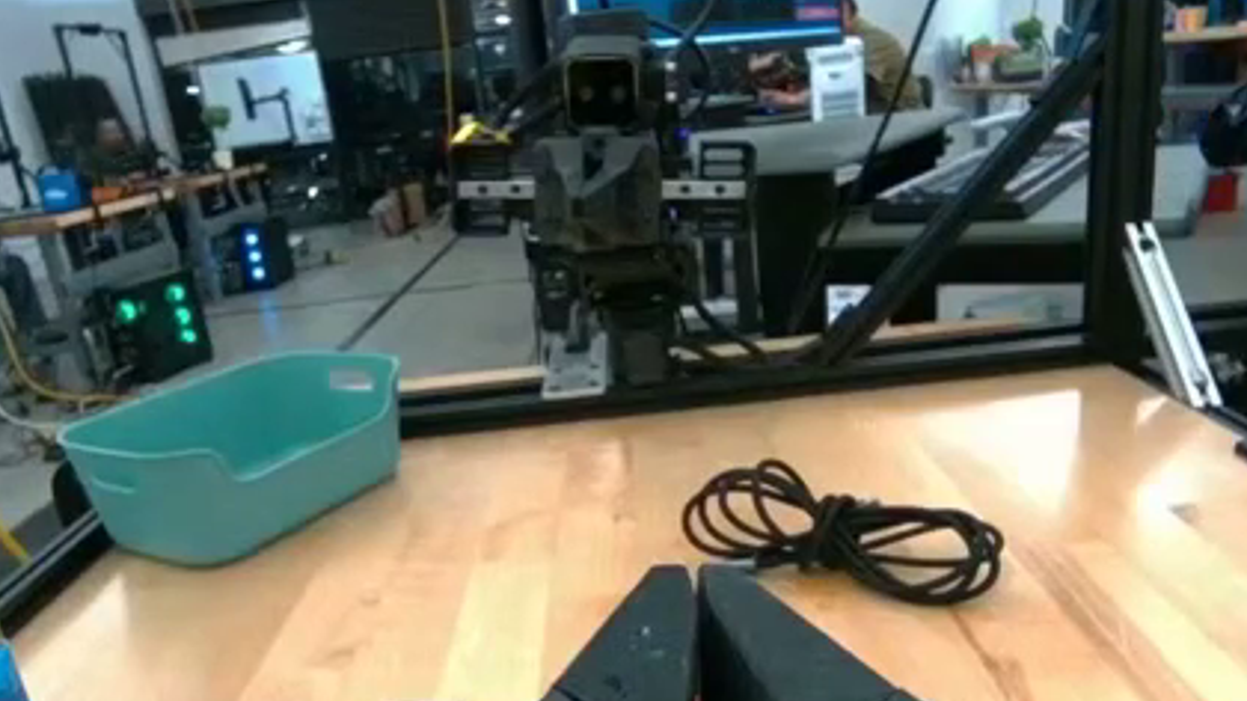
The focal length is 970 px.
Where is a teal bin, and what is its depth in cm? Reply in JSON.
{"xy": [218, 461], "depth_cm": 55.0}
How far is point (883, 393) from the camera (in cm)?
72.6
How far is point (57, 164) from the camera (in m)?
4.686
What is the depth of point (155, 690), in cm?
45.6
